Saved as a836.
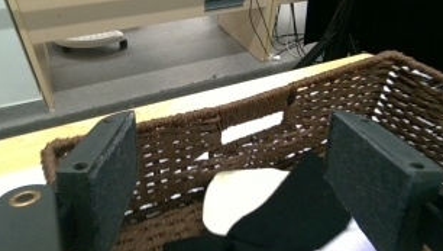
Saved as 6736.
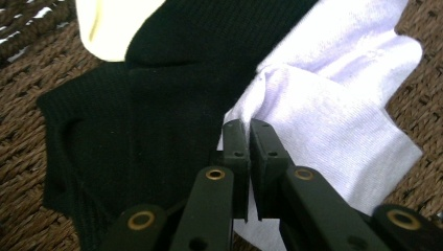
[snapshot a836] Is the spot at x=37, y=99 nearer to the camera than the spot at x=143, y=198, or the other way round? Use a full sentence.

Out of the spot at x=143, y=198 and the spot at x=37, y=99, closest to the camera is the spot at x=143, y=198.

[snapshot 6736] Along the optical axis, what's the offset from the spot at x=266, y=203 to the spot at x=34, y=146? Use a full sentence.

Seen from the camera, the spot at x=34, y=146 lies further off than the spot at x=266, y=203 by about 56mm.

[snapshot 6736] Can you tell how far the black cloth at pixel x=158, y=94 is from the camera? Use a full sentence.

Measured from the camera, the black cloth at pixel x=158, y=94 is 108mm away.

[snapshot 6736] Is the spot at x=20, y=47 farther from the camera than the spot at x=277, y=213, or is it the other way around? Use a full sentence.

Measured from the camera, the farther of the spot at x=20, y=47 and the spot at x=277, y=213 is the spot at x=20, y=47.

